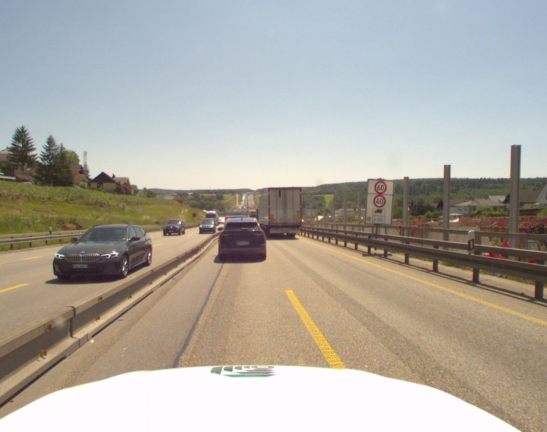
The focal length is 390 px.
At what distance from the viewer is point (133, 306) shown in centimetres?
674

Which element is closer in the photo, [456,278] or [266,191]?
[456,278]

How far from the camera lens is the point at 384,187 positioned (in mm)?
17852

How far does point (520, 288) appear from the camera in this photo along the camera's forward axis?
891 centimetres

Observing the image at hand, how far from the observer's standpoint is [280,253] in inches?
683

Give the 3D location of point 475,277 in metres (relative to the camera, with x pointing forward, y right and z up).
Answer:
(10.01, 4.83, -1.47)

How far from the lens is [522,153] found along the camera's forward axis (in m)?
15.5

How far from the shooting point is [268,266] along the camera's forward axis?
42.0 feet

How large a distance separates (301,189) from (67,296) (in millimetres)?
23951

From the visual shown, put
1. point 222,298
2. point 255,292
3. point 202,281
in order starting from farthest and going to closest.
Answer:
point 202,281 > point 255,292 > point 222,298

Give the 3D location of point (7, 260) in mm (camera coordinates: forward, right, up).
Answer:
(15427, -11230, -1860)

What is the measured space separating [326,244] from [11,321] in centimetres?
1910

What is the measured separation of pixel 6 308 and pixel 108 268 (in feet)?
12.9

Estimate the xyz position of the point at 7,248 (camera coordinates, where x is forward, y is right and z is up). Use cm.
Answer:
(2025, -1475, -176)

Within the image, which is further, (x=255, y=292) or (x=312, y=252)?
(x=312, y=252)

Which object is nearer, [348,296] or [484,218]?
[348,296]

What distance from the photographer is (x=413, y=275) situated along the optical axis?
430 inches

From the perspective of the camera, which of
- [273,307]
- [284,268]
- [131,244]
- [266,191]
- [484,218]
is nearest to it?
[273,307]

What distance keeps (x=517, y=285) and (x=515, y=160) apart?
7.99 m

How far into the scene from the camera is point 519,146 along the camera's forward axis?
1559 cm

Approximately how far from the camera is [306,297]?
773 cm

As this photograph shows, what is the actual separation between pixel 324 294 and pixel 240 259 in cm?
731

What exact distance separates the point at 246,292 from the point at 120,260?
4.40 metres
